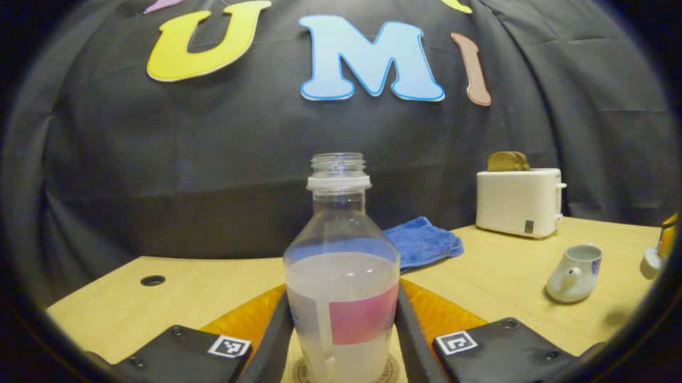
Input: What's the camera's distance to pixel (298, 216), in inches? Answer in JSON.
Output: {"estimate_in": 18.7}
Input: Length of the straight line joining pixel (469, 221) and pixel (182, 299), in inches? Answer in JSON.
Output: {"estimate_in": 27.5}
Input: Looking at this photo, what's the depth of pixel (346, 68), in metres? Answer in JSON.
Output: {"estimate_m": 0.472}
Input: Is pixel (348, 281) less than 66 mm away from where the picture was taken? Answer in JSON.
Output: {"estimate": false}
